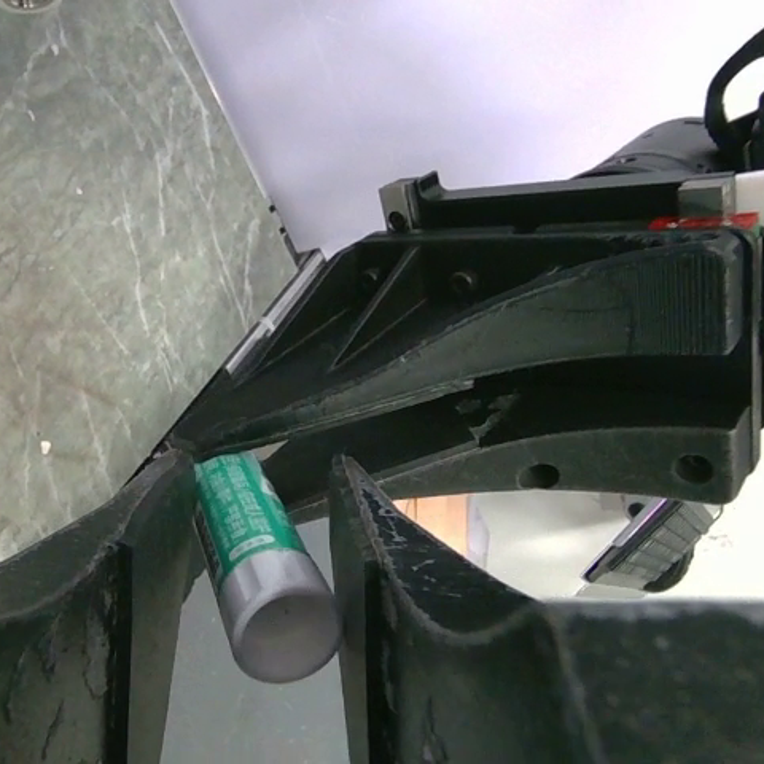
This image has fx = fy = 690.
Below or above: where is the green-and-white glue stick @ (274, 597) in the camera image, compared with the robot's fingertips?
In the camera image, the green-and-white glue stick @ (274, 597) is below the robot's fingertips.
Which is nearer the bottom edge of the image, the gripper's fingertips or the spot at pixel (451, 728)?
The spot at pixel (451, 728) is nearer the bottom of the image than the gripper's fingertips.
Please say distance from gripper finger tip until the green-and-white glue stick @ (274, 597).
Right now, the green-and-white glue stick @ (274, 597) is 4.4 centimeters from the gripper tips.
